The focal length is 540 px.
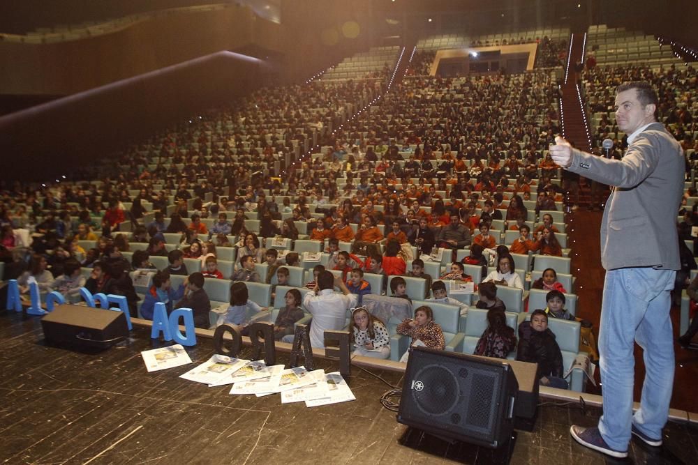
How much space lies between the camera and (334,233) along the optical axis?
718 cm

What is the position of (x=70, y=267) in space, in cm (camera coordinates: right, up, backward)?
(-286, -36, -552)

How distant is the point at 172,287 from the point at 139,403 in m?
2.53

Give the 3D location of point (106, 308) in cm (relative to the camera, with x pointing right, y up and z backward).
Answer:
(-183, -57, -405)

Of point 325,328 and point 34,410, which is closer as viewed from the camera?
point 34,410

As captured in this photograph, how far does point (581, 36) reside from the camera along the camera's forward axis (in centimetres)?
2172

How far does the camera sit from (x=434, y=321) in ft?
14.1

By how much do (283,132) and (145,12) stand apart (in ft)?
19.3

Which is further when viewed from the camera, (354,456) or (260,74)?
(260,74)

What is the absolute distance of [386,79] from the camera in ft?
60.5

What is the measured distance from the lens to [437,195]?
27.7 feet

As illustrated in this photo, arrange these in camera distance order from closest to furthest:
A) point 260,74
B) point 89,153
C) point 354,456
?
point 354,456, point 89,153, point 260,74

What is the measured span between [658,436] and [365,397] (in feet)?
4.42

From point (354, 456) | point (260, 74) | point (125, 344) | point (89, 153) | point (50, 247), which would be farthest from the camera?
point (260, 74)

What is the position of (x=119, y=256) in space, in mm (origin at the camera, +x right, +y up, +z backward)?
(-2558, -264, -5980)

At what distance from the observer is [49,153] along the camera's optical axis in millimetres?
13062

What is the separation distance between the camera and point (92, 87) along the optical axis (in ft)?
40.7

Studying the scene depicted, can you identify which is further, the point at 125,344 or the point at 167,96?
the point at 167,96

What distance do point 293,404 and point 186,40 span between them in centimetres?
1460

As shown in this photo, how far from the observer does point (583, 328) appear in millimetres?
4254

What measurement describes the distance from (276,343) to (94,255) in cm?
367

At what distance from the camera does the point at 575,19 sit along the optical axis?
2394 centimetres

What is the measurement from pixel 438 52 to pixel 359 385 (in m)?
22.7
